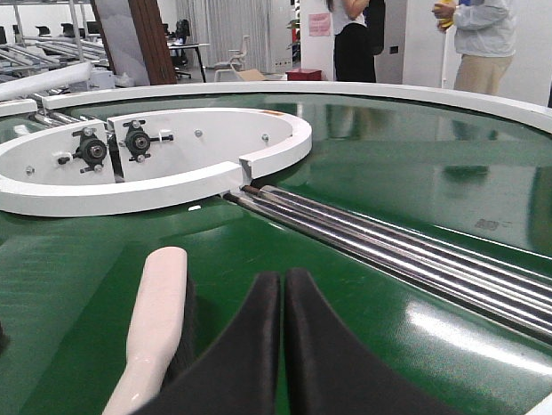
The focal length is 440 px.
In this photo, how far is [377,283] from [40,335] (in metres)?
0.314

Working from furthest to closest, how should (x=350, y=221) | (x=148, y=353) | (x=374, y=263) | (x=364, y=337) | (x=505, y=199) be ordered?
1. (x=505, y=199)
2. (x=350, y=221)
3. (x=374, y=263)
4. (x=364, y=337)
5. (x=148, y=353)

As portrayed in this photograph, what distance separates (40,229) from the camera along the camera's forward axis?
23.36 inches

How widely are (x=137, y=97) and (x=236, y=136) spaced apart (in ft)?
2.160

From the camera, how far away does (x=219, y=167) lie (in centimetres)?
67.9

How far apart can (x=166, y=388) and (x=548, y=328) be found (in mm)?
391

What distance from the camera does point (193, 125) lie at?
3.747ft

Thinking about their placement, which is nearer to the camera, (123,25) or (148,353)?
(148,353)

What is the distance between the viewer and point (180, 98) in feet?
5.316

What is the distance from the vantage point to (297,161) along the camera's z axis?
0.829 m

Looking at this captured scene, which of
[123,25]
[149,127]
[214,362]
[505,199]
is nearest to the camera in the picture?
[214,362]

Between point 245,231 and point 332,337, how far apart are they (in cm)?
47.3

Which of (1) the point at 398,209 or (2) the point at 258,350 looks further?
(1) the point at 398,209

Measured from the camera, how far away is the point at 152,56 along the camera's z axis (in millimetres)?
1972

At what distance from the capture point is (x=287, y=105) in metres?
1.381

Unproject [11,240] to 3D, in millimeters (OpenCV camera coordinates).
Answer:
(-337, 42, 568)

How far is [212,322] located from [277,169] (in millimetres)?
389

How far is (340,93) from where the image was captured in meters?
1.518

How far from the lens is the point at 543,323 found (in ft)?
1.231

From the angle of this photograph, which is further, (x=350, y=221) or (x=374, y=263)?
(x=350, y=221)

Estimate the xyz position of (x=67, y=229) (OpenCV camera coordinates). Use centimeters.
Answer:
(-27.6, 2.9, 58.9)

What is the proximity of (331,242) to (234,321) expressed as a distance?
0.433m

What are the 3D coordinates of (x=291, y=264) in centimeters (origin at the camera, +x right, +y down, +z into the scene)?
(1.7, 6.2, 48.4)
